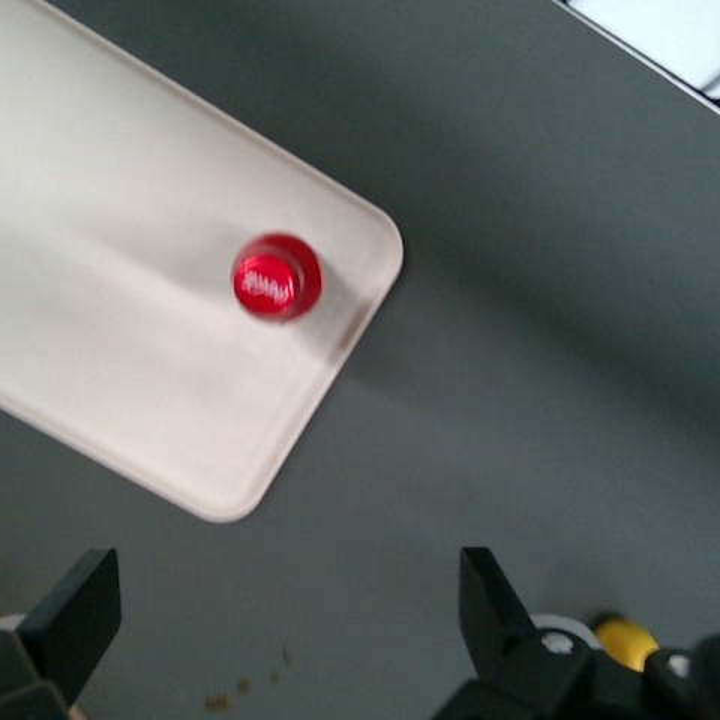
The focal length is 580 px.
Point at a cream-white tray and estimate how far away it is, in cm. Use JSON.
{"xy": [47, 209], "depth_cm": 41.7}
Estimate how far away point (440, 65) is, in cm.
40.6
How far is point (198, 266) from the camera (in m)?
0.43
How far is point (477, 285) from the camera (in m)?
0.43
